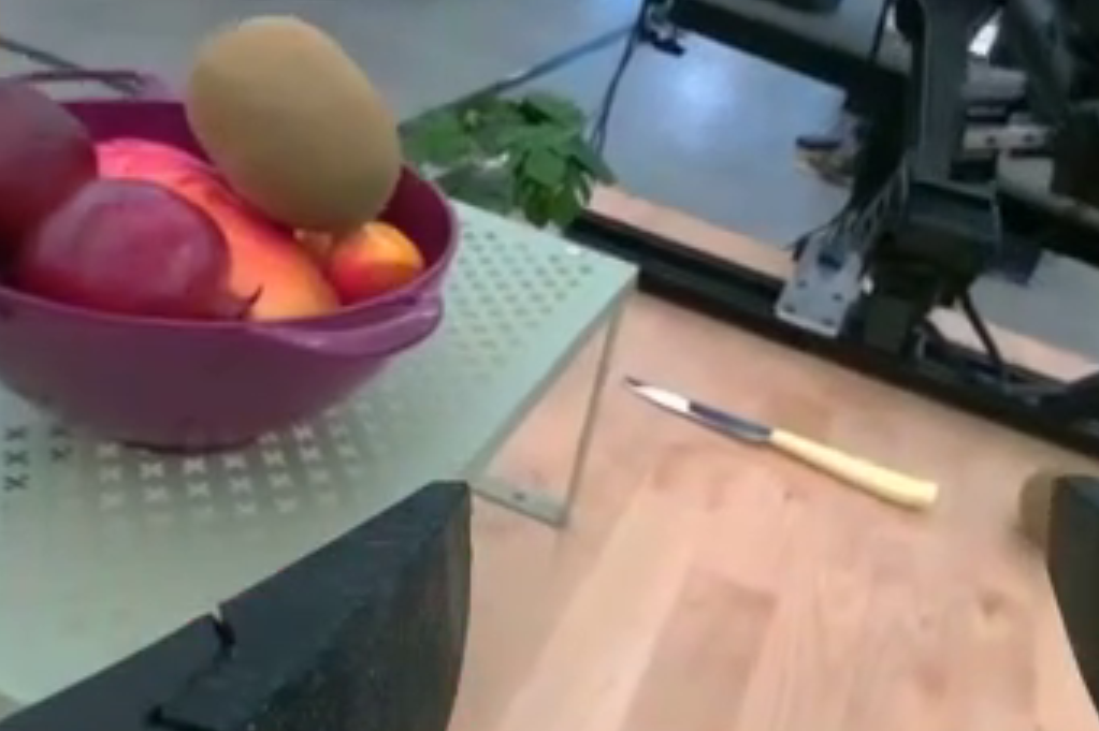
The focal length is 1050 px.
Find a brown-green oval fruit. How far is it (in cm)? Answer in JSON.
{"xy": [298, 130], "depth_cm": 29.5}
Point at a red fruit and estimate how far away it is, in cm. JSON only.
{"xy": [124, 256], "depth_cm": 24.4}
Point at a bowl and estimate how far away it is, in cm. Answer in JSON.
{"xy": [169, 384], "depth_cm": 25.2}
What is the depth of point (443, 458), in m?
0.338
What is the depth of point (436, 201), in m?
0.339
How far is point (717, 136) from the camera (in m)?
4.060
